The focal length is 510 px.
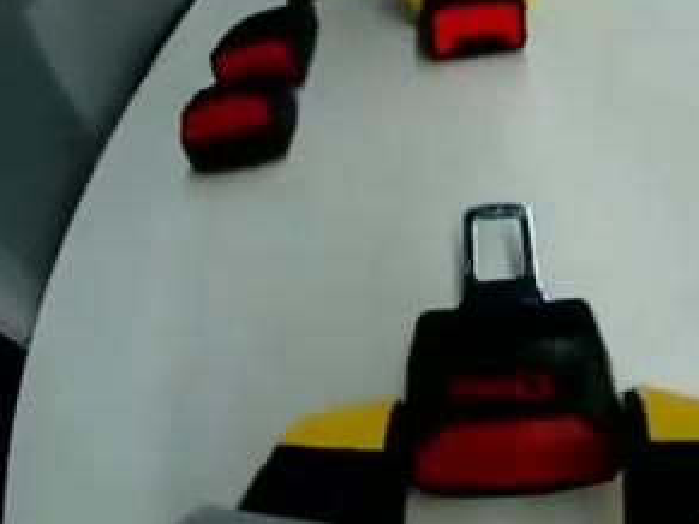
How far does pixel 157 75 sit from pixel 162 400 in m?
0.246

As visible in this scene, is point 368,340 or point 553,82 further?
point 553,82

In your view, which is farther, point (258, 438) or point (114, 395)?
point (114, 395)

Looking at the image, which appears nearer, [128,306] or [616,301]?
[616,301]

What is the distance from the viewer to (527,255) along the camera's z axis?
0.146 metres

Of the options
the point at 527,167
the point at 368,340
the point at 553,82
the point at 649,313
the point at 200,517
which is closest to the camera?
the point at 200,517

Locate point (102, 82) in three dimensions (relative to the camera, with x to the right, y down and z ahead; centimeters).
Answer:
(-19.5, -12.0, 33.5)

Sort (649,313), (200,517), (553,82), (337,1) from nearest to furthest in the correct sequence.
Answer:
1. (200,517)
2. (649,313)
3. (553,82)
4. (337,1)

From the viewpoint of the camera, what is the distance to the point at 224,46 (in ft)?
0.795

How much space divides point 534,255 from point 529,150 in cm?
5.9

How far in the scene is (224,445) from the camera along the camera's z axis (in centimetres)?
14.9

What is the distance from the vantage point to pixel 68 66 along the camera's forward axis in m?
0.305

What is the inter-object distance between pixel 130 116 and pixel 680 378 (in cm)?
32.1

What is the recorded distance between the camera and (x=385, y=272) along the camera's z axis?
0.170m

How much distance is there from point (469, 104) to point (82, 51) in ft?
0.966

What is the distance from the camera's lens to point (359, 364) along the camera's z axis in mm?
153

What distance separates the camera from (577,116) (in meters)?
0.188

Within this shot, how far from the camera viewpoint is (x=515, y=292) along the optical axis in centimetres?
13.7

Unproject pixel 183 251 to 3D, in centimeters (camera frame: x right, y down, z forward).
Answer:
(-7.0, -0.2, 20.6)

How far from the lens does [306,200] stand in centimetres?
20.2

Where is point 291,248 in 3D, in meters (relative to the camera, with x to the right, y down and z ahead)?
(-0.022, -0.004, 0.189)

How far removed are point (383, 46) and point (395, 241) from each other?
0.139 meters
